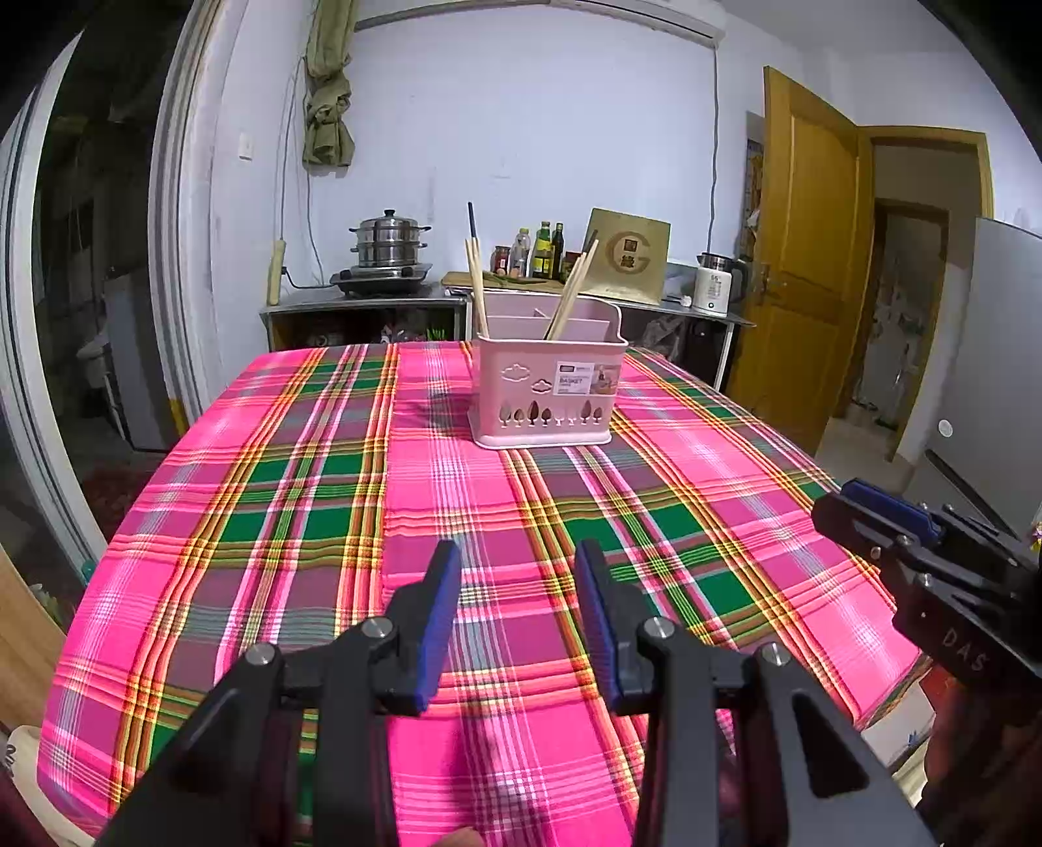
Of the pink utensil basket near column 540, row 392 and the kettle near column 714, row 272, which one is farther from the camera? the kettle
I'm about to grab the pink utensil basket near column 540, row 392. How wide is it in centimetres? Round it. roughly 14 cm
